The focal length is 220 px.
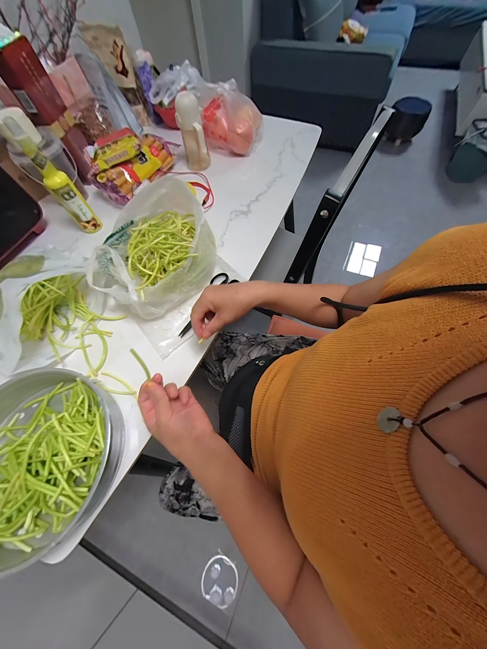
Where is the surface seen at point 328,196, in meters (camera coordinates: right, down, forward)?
(0.153, -0.231, 0.403)

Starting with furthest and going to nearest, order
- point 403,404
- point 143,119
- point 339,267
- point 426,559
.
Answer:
point 339,267
point 143,119
point 403,404
point 426,559

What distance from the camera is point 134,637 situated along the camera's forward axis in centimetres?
65.1

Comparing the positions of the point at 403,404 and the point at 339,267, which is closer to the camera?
the point at 403,404

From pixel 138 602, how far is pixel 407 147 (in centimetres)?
309.5

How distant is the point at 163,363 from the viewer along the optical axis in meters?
0.45

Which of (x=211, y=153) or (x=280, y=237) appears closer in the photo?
(x=211, y=153)

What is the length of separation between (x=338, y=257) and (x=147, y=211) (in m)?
1.27

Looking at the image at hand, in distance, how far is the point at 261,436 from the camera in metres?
0.35

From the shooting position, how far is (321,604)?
0.20 meters

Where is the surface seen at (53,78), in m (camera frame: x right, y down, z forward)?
(-0.516, -0.670, 0.608)

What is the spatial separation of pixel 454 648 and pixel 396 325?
19.9 centimetres

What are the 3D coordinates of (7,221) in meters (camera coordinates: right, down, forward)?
(-0.574, -0.250, 0.544)

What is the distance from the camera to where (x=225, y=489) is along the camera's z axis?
272 millimetres

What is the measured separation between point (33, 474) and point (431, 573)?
19.09 inches

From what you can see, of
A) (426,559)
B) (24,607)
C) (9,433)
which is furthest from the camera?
(24,607)

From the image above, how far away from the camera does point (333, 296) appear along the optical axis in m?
0.38

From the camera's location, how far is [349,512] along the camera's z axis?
179mm

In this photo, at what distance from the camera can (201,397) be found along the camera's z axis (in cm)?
108.7

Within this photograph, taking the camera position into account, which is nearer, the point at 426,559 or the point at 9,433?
the point at 426,559

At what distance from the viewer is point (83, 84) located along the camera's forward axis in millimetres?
677

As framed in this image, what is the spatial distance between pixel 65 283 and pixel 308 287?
1.787 ft

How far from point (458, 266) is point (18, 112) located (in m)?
0.88
